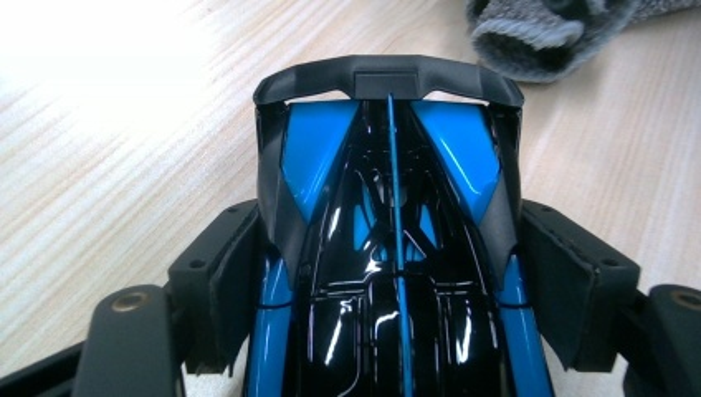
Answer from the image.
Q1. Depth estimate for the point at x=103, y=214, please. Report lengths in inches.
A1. 4.7 in.

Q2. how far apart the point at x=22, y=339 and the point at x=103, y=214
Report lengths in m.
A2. 0.041 m.

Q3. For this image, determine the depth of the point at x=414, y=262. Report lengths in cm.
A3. 7.5 cm.

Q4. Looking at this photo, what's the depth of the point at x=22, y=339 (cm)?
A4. 10.1 cm.

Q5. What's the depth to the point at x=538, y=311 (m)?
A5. 0.077 m.

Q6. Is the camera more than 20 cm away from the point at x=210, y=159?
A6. No.

